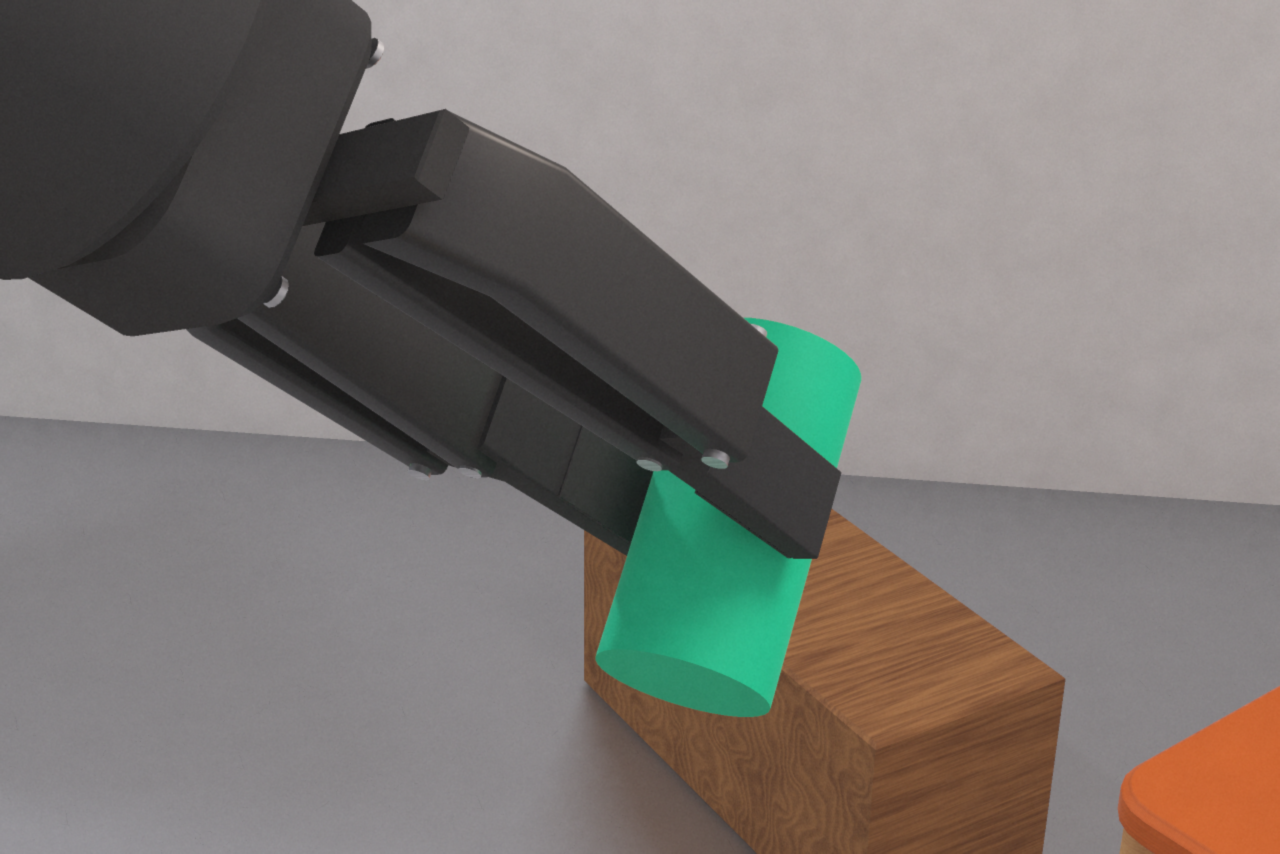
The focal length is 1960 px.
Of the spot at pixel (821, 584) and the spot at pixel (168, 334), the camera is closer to the spot at pixel (821, 584).
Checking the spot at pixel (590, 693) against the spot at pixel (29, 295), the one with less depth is the spot at pixel (590, 693).
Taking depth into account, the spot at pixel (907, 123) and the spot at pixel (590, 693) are 2.6 ft apart.
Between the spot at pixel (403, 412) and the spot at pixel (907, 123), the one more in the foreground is the spot at pixel (403, 412).
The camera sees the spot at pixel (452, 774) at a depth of 6.7 ft.
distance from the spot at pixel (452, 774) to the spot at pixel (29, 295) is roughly 3.4 ft
